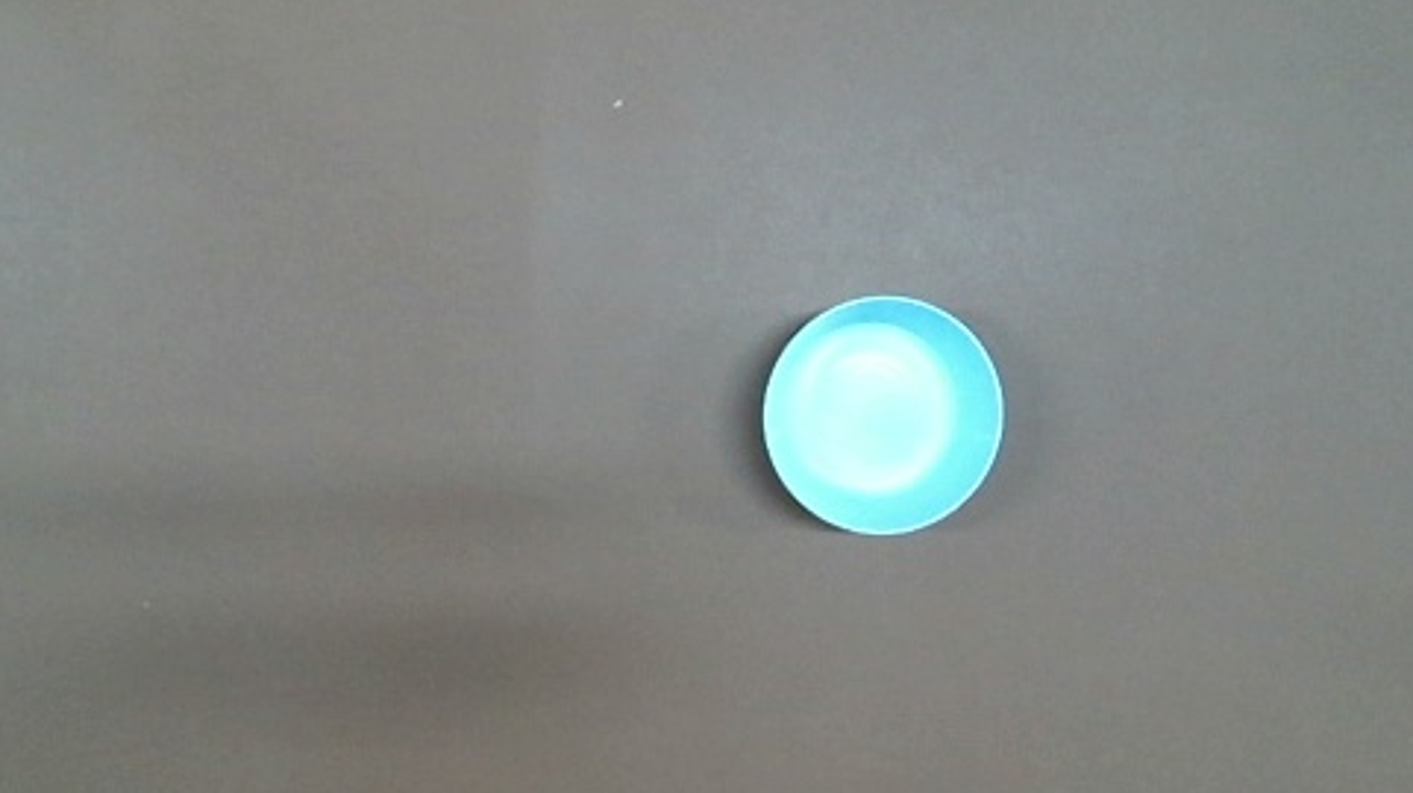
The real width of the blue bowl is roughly 0.12 m.
